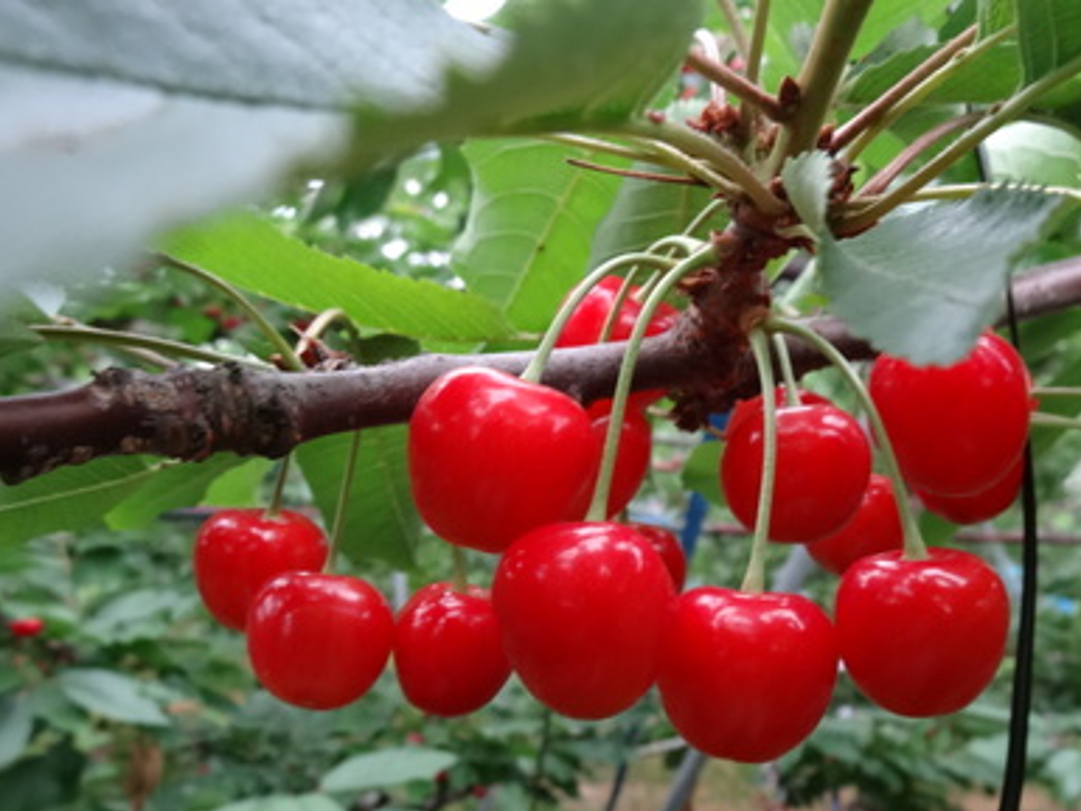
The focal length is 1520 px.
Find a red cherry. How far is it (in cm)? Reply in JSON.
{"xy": [585, 615], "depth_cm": 17.1}
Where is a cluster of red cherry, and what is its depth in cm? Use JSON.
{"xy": [633, 573], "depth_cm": 17.6}
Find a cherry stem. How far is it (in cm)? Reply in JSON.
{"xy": [630, 369], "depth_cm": 19.1}
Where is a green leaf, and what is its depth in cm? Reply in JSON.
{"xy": [335, 282], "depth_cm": 21.8}
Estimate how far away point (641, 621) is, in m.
0.177
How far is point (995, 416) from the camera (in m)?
0.195
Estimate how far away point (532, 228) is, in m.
0.289
